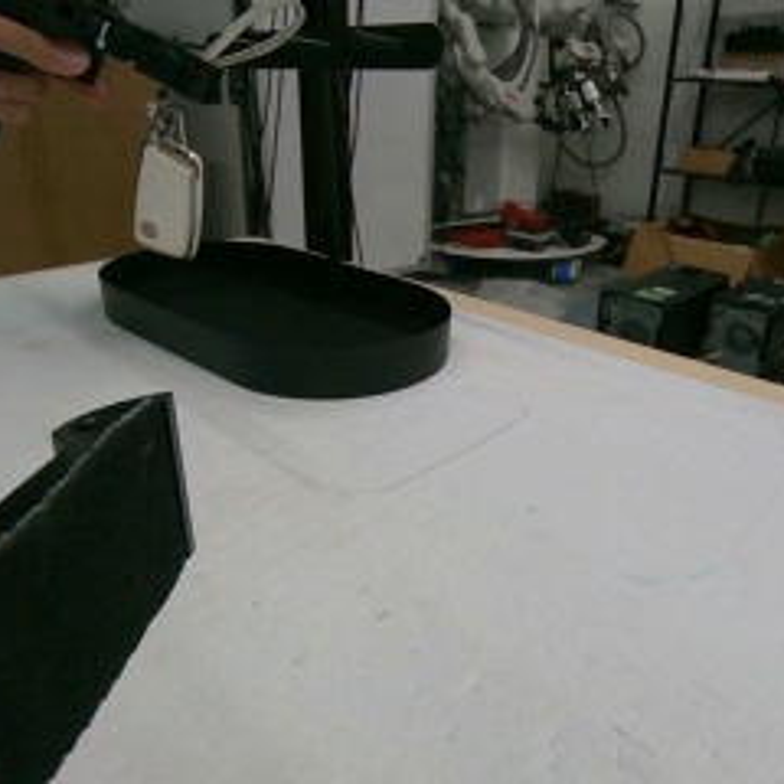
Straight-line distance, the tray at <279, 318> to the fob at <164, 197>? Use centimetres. 13.0 cm
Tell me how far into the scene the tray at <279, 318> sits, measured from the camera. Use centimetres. 52.5 cm
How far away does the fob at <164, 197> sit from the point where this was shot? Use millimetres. 418 mm
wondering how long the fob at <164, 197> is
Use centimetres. 8.3 cm
